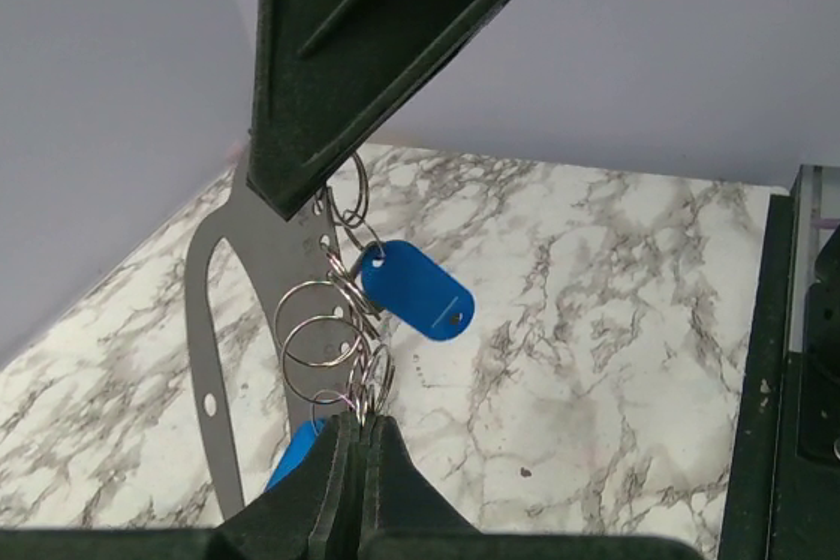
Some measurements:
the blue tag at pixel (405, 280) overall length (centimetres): 4.0
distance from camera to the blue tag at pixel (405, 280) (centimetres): 18.8
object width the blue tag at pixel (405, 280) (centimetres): 2.1
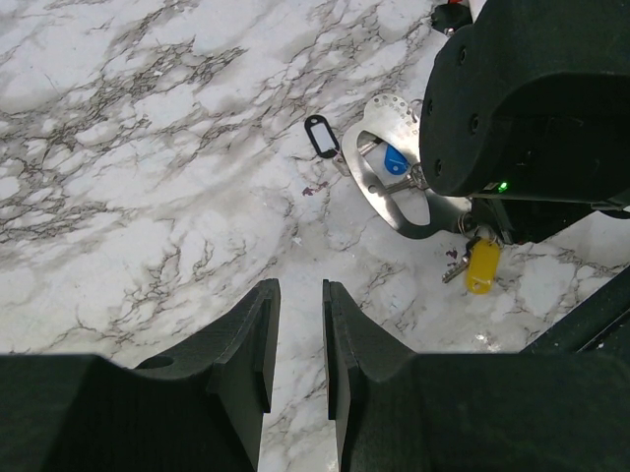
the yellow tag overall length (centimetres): 4.4
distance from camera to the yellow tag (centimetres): 31.6
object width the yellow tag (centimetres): 2.2
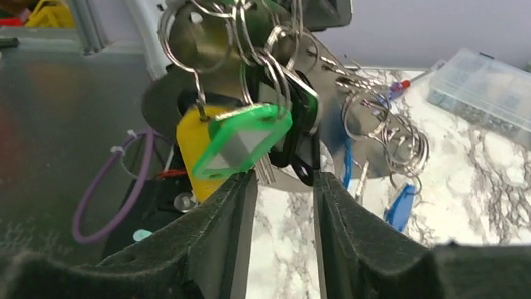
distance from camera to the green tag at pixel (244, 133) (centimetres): 12.5
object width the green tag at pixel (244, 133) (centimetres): 2.9
